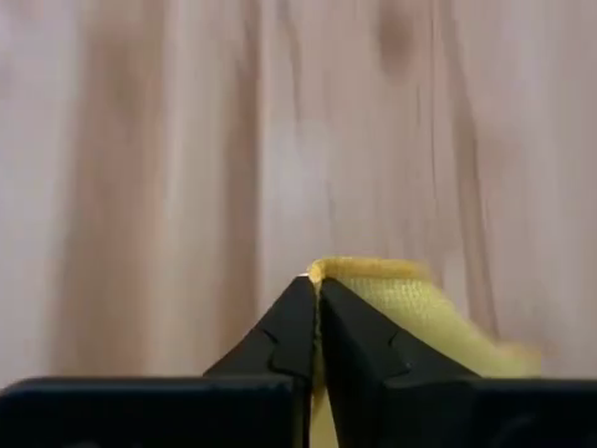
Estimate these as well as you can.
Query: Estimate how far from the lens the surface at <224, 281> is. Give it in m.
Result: Approximately 0.168 m.
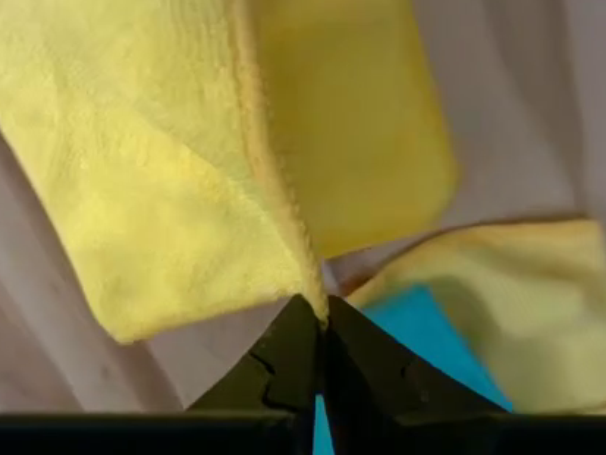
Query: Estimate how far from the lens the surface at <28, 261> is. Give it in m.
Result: Approximately 0.199 m.
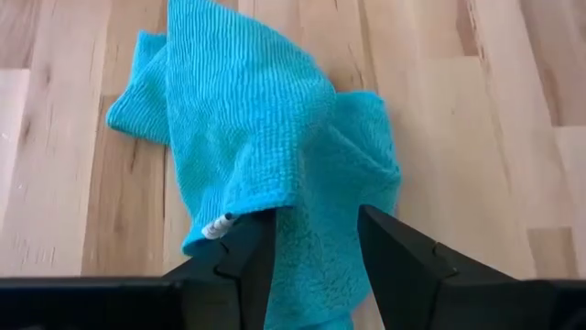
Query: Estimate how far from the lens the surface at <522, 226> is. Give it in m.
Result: Approximately 0.191 m.
